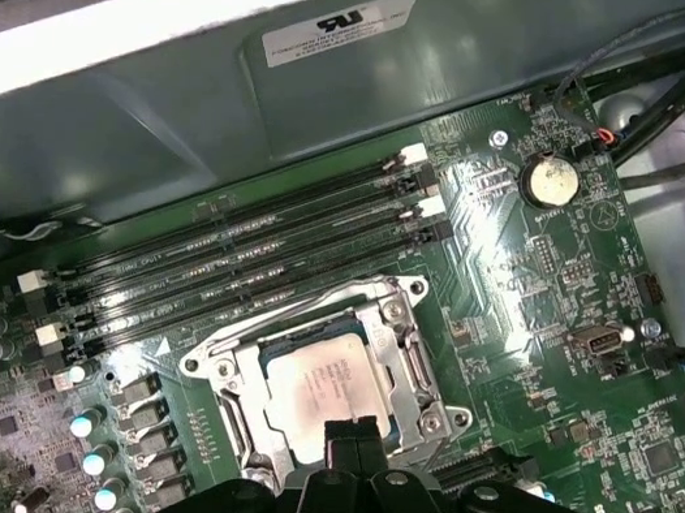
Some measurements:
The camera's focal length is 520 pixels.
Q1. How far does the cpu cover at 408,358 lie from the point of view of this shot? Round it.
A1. 20 cm.

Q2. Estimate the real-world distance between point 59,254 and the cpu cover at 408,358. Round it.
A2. 14 cm.

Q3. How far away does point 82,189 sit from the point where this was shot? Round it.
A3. 15 cm.

